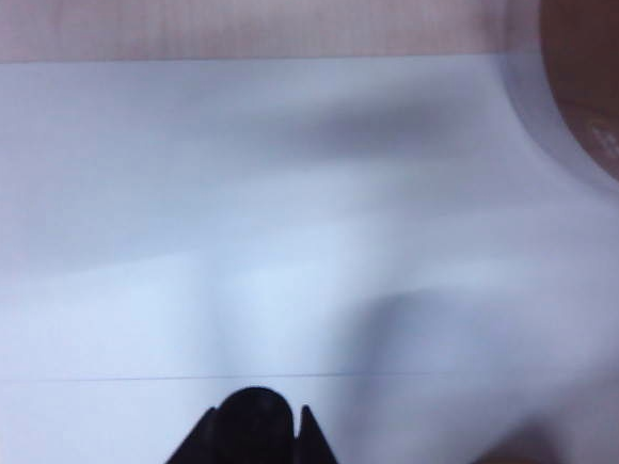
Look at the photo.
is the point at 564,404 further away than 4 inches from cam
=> Yes
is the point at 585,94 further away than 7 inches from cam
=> No
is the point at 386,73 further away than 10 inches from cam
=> No
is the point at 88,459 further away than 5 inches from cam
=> Yes
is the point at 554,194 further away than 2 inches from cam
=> Yes
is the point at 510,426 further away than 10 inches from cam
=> No
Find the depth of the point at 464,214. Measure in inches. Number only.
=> 5.9
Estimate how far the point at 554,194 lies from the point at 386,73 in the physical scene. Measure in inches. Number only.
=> 2.5
